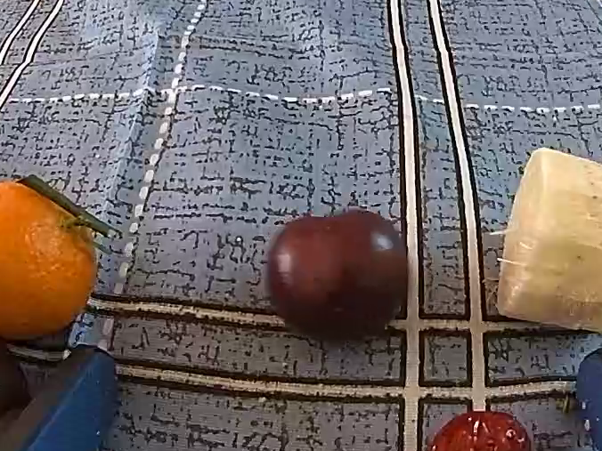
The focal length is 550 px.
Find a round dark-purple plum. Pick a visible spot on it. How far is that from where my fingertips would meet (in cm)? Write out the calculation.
Where the fingertips would meet: pixel (352, 345), depth ~ 12.9 cm
Round dark-purple plum: pixel (337, 272), depth ~ 10.5 cm
Ahead = object depth - fingertip depth = 10.5 - 12.9 = -2.4 cm
Right of the fingertips ~ -0.3 cm
Down from the fingertips ~ -2.1 cm
Distance = sqrt(ahead**2 + right**2 + down**2) = sqrt((-2.4)**2 + (-0.3)**2 + (-2.1)**2) = 3.2 cm
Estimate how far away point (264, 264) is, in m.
0.128
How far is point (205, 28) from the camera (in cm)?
17.9
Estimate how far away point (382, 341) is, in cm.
11.7
